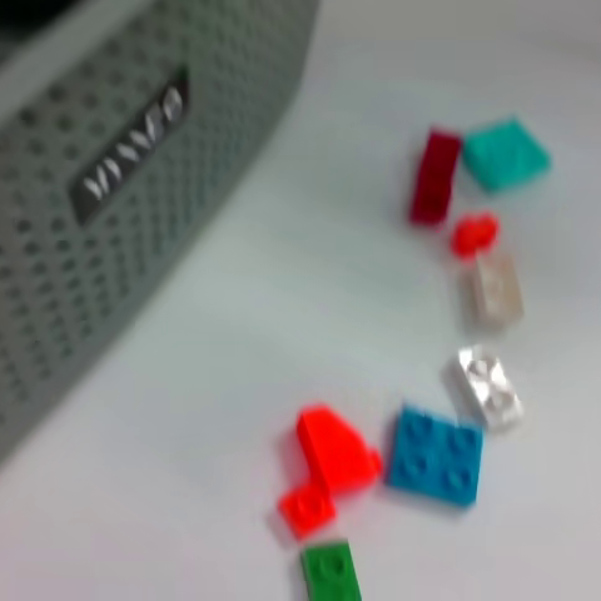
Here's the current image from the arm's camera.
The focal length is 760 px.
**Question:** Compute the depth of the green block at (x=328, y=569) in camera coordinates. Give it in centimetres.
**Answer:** 25.6 cm.

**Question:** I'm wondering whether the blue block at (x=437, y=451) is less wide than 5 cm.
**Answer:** Yes.

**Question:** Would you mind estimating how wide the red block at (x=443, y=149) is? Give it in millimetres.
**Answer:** 16 mm.

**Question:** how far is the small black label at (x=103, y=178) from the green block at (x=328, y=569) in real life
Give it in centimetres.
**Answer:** 14.7 cm.

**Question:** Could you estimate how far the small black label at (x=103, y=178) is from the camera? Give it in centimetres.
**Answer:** 21.9 cm.

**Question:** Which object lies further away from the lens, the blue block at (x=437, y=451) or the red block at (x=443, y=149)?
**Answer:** The red block.

